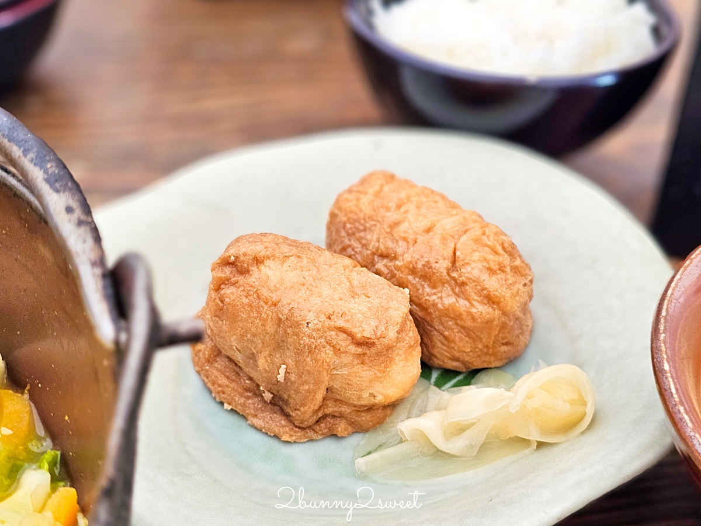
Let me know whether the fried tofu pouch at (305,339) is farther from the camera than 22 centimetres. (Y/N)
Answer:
Y
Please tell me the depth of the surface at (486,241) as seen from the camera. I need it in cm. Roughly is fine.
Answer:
31 centimetres
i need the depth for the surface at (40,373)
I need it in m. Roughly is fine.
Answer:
0.28 metres
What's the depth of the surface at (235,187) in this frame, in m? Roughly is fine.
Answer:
0.40 metres
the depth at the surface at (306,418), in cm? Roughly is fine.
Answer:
31 centimetres
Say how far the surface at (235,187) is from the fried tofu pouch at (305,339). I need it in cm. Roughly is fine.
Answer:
12 centimetres
